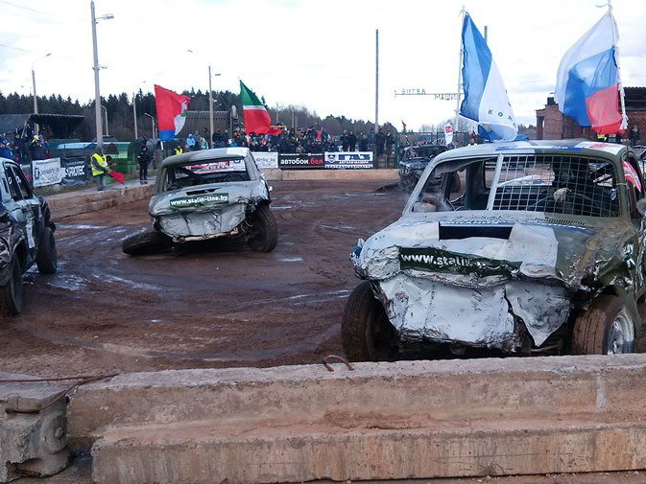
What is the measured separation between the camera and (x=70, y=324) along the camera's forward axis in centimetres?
731

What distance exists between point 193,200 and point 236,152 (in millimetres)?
1672

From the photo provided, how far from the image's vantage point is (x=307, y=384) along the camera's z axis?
387 cm

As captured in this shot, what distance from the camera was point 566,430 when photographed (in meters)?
3.68

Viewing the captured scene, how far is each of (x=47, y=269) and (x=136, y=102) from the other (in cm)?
5871

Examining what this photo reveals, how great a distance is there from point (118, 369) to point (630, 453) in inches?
147

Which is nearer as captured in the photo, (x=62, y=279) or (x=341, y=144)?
(x=62, y=279)

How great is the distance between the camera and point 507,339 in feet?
14.8

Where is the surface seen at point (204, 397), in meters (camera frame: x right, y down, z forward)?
(-0.62, 0.82, 3.88)

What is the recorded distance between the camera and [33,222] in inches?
346

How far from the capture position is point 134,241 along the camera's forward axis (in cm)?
1144

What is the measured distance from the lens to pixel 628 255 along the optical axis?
5081 mm

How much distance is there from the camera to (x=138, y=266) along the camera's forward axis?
10.6m

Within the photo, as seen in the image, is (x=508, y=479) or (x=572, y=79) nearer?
(x=508, y=479)

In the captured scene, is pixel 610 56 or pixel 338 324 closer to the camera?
pixel 338 324

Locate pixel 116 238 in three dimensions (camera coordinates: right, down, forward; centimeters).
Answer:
(-390, -7, 1396)

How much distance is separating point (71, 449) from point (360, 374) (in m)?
1.69

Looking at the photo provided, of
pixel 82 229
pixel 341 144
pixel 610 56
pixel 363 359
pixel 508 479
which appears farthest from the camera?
pixel 341 144

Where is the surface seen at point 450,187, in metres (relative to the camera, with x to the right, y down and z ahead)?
(1.14, -0.49, 6.56)

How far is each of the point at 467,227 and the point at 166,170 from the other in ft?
25.0

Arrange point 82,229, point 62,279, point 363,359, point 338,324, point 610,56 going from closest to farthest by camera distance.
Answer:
point 363,359 → point 338,324 → point 62,279 → point 610,56 → point 82,229

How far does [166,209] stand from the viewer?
10.6 metres

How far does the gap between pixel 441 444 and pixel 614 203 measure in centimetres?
288
